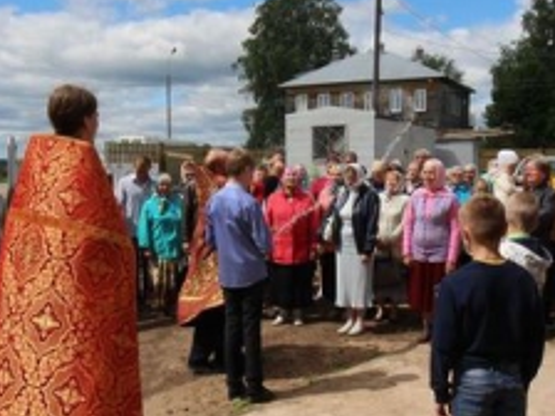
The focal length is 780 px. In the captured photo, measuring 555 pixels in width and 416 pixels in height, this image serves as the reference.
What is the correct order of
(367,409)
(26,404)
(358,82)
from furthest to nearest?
(358,82)
(367,409)
(26,404)

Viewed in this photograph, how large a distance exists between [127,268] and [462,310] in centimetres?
137

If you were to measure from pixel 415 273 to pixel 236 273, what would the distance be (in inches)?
110

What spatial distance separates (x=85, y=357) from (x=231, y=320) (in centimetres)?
281

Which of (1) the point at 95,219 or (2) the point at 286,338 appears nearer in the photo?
(1) the point at 95,219

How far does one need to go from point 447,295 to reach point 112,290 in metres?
1.35

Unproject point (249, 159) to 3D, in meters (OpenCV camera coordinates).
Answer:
(-0.22, -0.37, 6.05)

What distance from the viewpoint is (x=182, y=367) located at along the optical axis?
6972 millimetres

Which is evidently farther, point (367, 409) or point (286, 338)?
point (286, 338)

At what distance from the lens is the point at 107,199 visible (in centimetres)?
318

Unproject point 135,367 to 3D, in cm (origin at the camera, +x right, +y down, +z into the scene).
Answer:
(-60, 67, 325)

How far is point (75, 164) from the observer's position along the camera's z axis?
3.12 m

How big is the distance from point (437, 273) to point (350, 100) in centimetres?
5212

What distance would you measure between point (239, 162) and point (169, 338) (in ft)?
9.31

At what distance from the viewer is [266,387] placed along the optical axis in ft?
20.3

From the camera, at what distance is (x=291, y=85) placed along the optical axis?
60030 millimetres

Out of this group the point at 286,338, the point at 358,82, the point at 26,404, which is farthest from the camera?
the point at 358,82

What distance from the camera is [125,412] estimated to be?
3190 millimetres

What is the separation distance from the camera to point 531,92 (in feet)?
229

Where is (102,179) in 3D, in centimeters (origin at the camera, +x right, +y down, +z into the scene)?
(-71, -12, 316)

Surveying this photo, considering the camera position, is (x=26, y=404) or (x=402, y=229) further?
(x=402, y=229)

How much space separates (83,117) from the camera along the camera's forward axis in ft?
10.6

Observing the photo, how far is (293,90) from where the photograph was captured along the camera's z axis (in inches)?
2413
